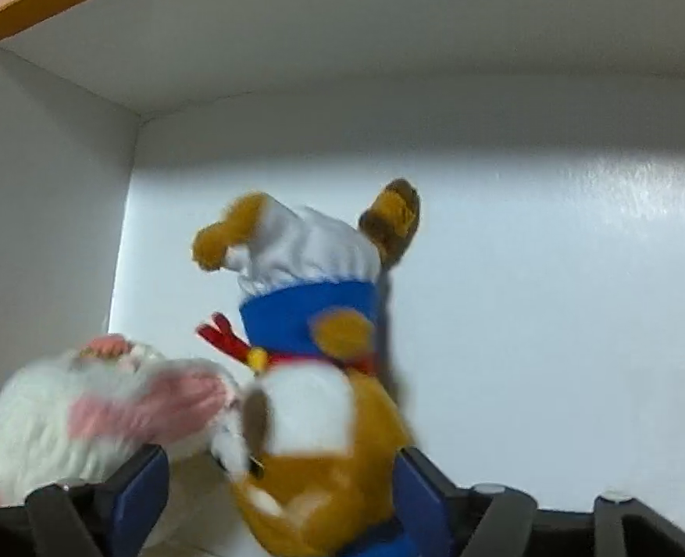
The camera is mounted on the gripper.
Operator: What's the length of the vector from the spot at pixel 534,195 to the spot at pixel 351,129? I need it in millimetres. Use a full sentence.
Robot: The straight-line distance between the spot at pixel 534,195 and the spot at pixel 351,129 is 76 mm.
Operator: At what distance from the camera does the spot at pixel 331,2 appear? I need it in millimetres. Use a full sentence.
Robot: The spot at pixel 331,2 has a depth from the camera of 175 mm.
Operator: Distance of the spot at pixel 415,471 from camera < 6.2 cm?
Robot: no
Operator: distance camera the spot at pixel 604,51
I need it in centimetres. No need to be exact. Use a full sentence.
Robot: Along the camera's viewing axis, the spot at pixel 604,51 is 17 cm out.
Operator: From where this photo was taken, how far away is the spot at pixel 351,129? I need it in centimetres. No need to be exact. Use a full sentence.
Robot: The estimated depth of the spot at pixel 351,129 from the camera is 22 cm.
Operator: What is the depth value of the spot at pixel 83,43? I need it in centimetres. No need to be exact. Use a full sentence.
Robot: The spot at pixel 83,43 has a depth from the camera of 20 cm.
